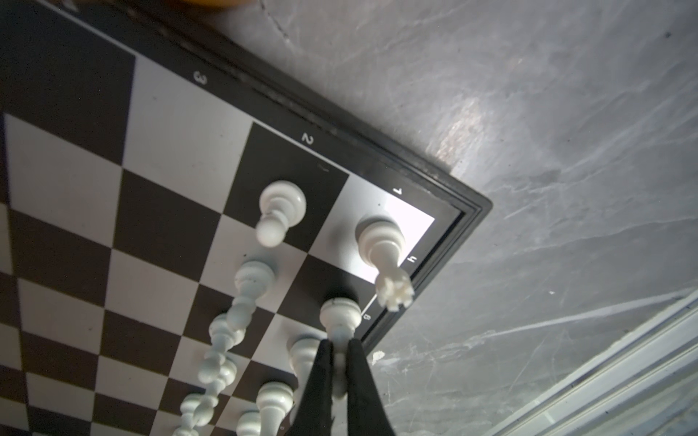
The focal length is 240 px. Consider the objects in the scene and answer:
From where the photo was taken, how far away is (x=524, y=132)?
9.8cm

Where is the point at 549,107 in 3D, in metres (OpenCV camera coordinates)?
(0.080, -0.038, 0.094)

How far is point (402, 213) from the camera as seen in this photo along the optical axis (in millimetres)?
91

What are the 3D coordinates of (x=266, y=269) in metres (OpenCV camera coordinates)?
(-0.030, 0.021, 0.099)

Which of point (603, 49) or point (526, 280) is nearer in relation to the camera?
point (603, 49)

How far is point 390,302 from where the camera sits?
0.072 metres

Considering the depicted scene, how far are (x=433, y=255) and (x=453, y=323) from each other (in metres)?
0.070

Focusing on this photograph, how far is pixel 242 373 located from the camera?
13.3 centimetres

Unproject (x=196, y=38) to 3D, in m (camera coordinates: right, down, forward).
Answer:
(-0.040, -0.046, 0.068)

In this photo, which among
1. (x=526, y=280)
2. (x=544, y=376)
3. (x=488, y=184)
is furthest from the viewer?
(x=544, y=376)

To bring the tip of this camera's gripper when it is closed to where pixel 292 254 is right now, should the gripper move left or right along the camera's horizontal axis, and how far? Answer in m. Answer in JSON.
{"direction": "left", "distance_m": 0.019}

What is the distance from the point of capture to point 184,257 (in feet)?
0.331

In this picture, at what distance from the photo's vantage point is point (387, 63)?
0.290 ft

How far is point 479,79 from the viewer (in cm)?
9.0

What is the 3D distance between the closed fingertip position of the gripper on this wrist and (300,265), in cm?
3.6

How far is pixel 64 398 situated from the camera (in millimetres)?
146

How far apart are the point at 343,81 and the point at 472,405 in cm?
22.0

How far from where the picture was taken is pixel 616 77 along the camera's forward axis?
89 millimetres

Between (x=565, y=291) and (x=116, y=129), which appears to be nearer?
(x=116, y=129)

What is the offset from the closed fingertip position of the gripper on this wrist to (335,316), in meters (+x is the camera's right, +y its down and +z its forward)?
(-0.002, -0.011, 0.008)

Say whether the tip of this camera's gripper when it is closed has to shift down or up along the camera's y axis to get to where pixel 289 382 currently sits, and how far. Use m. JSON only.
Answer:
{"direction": "down", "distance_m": 0.037}

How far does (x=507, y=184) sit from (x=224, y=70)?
116 mm

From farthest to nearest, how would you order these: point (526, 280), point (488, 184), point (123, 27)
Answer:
point (526, 280) > point (488, 184) > point (123, 27)

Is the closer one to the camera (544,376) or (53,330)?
(53,330)

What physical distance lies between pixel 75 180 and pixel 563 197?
19.6cm

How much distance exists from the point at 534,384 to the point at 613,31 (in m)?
0.192

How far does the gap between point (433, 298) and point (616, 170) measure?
3.75 inches
